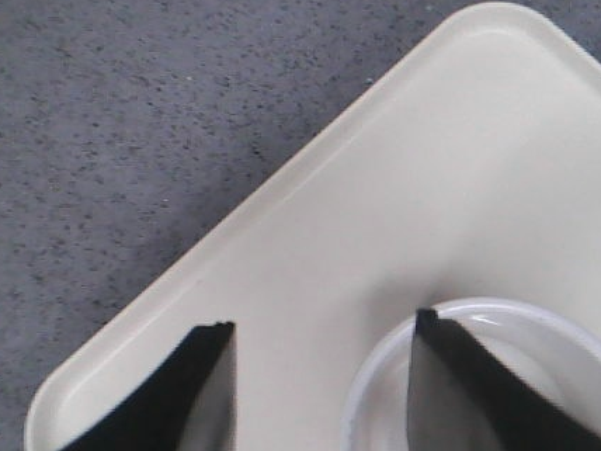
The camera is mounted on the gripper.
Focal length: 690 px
pixel (77, 165) depth (from camera) - 343 mm
pixel (558, 204) depth (from camera) - 304 mm
pixel (13, 437) depth (from camera) - 319 mm
pixel (0, 374) depth (from camera) - 326 mm
pixel (358, 271) depth (from camera) - 310 mm
pixel (124, 288) depth (from camera) - 326 mm
pixel (506, 415) depth value - 84 mm
